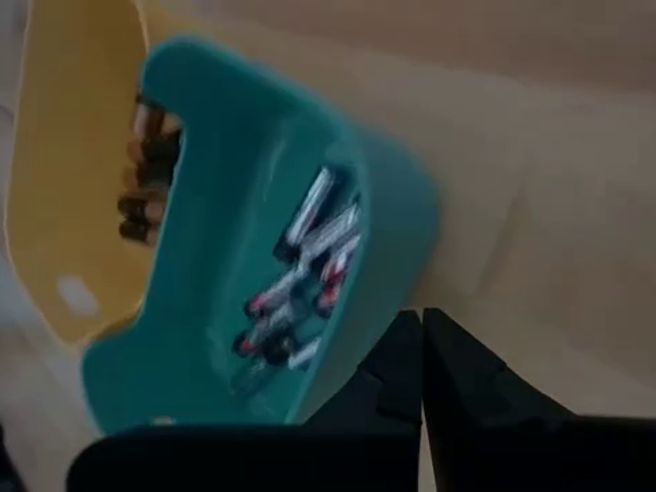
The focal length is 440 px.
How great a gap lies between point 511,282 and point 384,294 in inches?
1.59

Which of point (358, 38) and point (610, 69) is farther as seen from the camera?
point (358, 38)

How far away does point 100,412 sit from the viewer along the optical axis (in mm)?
183

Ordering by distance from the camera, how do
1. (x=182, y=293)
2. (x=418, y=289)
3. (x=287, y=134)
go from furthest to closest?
1. (x=182, y=293)
2. (x=287, y=134)
3. (x=418, y=289)

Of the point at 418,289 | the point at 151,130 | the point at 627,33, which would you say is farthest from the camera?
the point at 151,130

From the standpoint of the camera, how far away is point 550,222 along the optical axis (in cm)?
12.7

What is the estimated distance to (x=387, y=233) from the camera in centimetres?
12.4

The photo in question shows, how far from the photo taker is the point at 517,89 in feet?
0.429

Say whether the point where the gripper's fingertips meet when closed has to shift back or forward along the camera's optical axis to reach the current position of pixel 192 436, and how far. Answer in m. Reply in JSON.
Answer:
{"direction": "back", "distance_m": 0.072}

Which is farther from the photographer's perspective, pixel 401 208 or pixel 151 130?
pixel 151 130

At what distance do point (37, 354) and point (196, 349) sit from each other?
0.276 meters

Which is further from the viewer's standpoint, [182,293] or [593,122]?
[182,293]

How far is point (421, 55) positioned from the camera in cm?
15.1

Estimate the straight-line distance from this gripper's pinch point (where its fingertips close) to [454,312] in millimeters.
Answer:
47

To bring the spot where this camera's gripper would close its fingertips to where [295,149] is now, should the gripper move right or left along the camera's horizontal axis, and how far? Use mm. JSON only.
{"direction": "left", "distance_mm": 33}

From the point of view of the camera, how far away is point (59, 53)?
0.229m

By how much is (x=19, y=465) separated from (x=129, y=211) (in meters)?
0.366

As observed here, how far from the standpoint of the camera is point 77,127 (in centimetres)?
24.3

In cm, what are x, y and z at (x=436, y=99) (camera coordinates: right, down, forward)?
(3.7, -5.0, 14.8)

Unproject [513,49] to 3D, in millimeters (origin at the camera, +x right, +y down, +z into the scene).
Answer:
(57, -60, 131)

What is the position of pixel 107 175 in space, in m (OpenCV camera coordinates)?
(-0.121, -0.039, 0.256)

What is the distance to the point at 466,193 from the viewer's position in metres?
0.143

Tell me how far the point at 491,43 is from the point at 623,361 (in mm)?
103

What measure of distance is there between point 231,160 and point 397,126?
0.073 meters

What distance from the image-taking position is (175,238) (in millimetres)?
195

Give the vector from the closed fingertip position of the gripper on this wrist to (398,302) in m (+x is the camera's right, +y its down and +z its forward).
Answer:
(0.004, 0.000, 0.043)

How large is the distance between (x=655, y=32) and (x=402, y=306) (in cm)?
10.9
